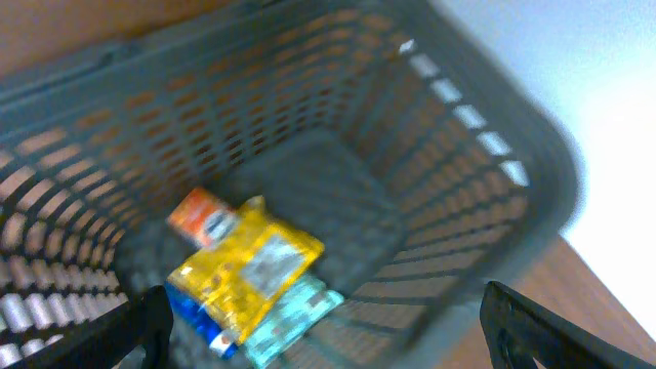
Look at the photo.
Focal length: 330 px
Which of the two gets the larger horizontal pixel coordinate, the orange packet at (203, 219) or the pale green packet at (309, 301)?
the pale green packet

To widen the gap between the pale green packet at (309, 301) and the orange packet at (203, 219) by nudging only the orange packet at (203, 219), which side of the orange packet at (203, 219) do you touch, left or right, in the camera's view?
right

